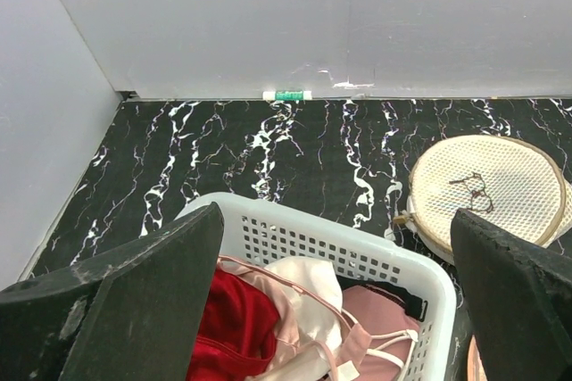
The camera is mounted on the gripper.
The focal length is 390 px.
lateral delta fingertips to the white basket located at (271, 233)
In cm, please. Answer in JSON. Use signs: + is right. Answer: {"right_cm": -6.5}
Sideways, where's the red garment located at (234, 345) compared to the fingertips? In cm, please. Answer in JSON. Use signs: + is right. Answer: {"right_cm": -8.7}
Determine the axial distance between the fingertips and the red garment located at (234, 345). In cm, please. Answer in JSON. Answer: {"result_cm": 1.2}
